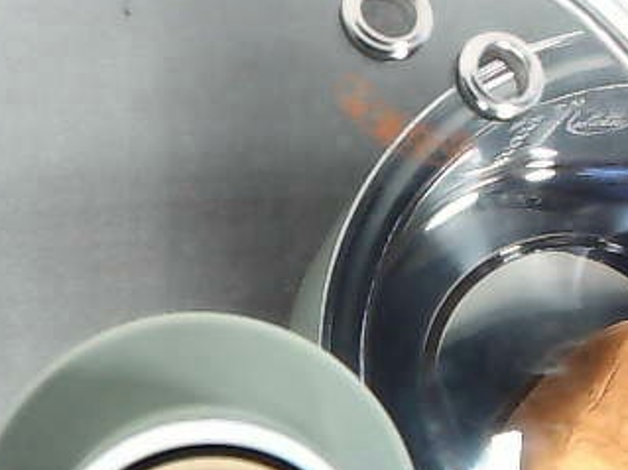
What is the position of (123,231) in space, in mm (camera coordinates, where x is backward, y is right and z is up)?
(-449, -97, 2)

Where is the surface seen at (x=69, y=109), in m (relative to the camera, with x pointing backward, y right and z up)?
(-0.466, -0.128, 0.066)

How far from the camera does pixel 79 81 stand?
0.470 meters

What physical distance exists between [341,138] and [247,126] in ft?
0.161

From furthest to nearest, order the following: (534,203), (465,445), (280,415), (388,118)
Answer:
(388,118) > (534,203) > (465,445) > (280,415)

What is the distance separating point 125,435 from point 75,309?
345mm

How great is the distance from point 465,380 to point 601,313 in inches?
2.88

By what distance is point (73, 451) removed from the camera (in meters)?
0.114

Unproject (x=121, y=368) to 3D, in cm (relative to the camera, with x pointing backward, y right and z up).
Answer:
(-12.0, -2.6, -1.8)

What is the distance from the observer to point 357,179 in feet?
1.526

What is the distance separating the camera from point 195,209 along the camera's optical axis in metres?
0.455

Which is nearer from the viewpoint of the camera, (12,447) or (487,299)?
(12,447)

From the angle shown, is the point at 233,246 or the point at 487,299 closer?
the point at 487,299

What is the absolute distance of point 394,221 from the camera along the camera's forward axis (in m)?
0.318

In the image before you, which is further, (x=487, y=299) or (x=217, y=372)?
(x=487, y=299)

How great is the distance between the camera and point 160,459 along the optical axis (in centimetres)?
10.3

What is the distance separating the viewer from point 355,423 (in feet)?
0.426

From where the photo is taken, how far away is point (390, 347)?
0.379 m

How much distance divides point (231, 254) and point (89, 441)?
0.337 metres

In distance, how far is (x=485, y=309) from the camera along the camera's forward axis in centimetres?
41.3

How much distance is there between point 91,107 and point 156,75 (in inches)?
1.50

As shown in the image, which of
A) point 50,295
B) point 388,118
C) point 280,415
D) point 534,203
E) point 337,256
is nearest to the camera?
point 280,415

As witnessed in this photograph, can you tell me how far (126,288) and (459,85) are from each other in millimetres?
225
